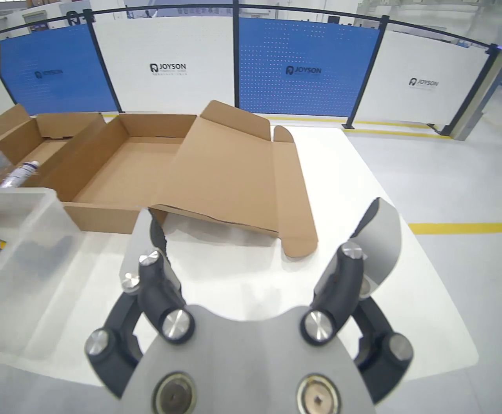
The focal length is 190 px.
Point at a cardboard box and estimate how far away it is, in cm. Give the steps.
Position in the image: (217, 166)
Endpoints: (71, 155), (304, 185)
Size in pixels = √((304 - 71)² + (185 - 155)²) = 235 px
Physical size ≈ 48.2 cm
Distance = focal length · physical size / size in pixels = 190 · 48.2 / 235 = 39.0 cm
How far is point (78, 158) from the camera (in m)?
0.367
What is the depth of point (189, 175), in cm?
32.6
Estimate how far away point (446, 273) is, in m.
1.095
